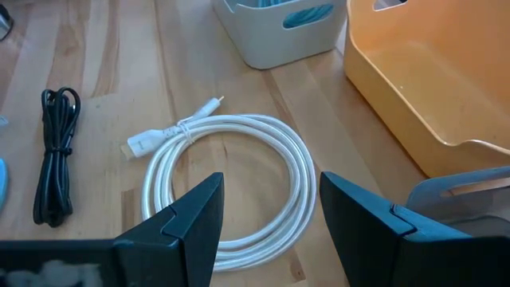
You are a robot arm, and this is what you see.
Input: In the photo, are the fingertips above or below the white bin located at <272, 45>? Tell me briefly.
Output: In the photo, the fingertips are below the white bin located at <272, 45>.
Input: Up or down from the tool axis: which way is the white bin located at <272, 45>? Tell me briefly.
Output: Move the gripper up.
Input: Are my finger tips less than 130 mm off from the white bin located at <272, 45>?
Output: no
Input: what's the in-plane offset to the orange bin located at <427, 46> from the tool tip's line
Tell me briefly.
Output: Just 201 mm right and 56 mm up.
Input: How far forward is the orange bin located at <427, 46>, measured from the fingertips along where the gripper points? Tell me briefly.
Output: Looks like 240 mm.
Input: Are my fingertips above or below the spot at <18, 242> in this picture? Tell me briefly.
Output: The fingertips appear above the spot at <18, 242> in the picture.
